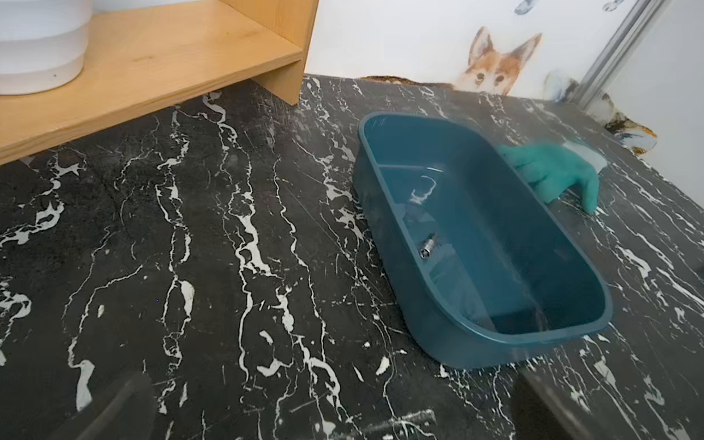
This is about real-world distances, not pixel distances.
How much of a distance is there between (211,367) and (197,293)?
5.2 centimetres

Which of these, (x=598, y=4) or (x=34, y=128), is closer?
(x=34, y=128)

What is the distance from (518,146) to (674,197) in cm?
27.8

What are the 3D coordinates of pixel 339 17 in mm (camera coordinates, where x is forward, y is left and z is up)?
(539, 19, 283)

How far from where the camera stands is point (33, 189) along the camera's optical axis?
0.294 metres

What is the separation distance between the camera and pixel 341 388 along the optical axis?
0.269 meters

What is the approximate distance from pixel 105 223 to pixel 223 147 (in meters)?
0.135

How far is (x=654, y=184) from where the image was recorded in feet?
2.066

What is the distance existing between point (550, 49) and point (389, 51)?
0.334 m

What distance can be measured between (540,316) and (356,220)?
18.2 centimetres

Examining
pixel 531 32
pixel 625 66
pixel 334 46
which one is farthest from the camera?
pixel 625 66

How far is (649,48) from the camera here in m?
0.720

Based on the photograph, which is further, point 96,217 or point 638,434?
point 638,434

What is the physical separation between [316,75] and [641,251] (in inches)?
18.73

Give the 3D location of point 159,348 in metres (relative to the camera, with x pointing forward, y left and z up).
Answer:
(0.249, 0.124, -0.076)

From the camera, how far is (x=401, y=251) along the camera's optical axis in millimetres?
299

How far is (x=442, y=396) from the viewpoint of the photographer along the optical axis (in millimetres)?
287

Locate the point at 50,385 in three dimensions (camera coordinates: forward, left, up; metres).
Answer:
(0.219, 0.171, -0.087)

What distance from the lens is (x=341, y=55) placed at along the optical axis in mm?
582

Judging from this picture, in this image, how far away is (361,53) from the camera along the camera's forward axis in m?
0.591

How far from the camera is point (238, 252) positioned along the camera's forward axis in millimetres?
312

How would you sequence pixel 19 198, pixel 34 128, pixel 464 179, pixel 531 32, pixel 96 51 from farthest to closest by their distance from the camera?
pixel 531 32, pixel 464 179, pixel 96 51, pixel 19 198, pixel 34 128

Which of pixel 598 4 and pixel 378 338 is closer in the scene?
pixel 378 338
